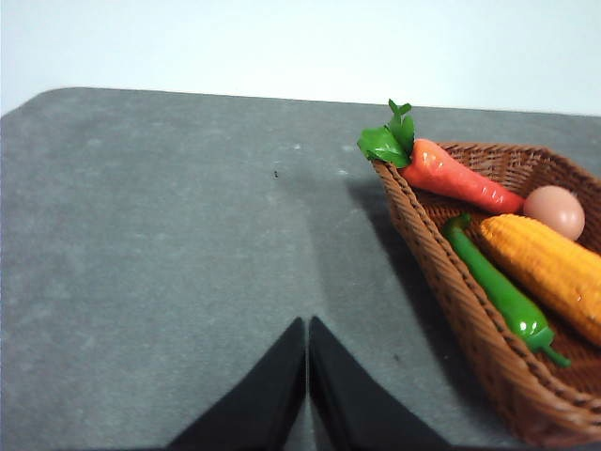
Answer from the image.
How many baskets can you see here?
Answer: There is one basket.
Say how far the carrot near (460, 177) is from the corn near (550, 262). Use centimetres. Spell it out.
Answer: twelve centimetres
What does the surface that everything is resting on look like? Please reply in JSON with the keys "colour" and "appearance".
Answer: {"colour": "dark grey", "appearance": "flat, with a faint mottled texture and a few small specks"}
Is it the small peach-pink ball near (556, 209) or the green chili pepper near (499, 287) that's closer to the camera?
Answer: the green chili pepper
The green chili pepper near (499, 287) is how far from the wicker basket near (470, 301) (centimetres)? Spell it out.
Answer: six centimetres
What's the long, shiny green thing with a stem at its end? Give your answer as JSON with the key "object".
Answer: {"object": "green chili pepper"}
